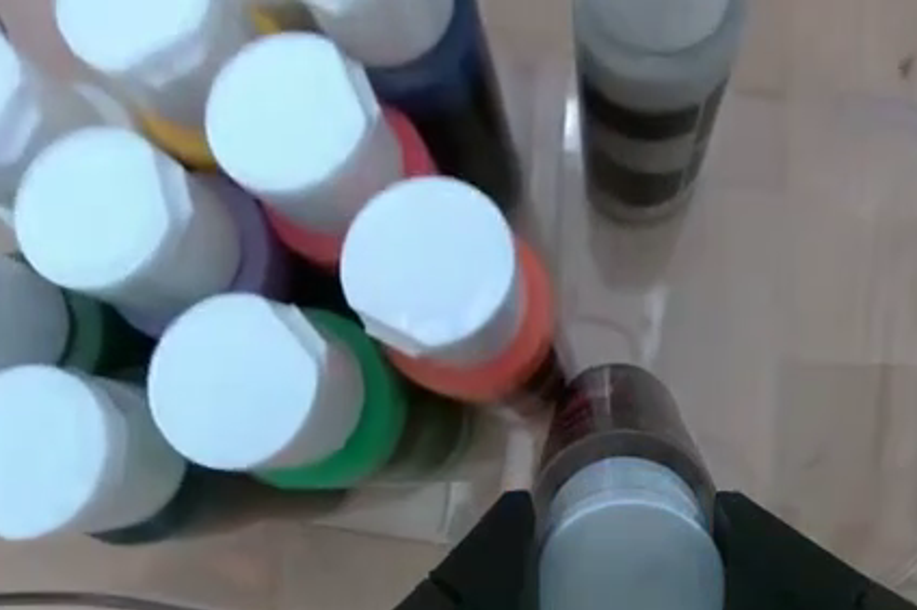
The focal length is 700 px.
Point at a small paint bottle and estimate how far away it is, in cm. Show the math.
Location: (314, 148)
Opposite edges: (251, 191), (369, 87)
Size in the image = sqrt((369 - 251)^2 + (191 - 87)^2) = 157 px
Real size: about 2.5 cm
Distance = focal length * real size / size in the image = 700 * 2.5 / 157 = 11.1 cm
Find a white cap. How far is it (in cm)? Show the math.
Location: (258, 386)
Opposite edges: (257, 297), (257, 468)
Size in the image = 468 - 297 = 171 px
Real size: about 2.5 cm
Distance = focal length * real size / size in the image = 700 * 2.5 / 171 = 10.2 cm
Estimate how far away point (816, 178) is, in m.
0.206
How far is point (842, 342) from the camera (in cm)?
19.9
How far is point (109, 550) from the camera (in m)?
0.209
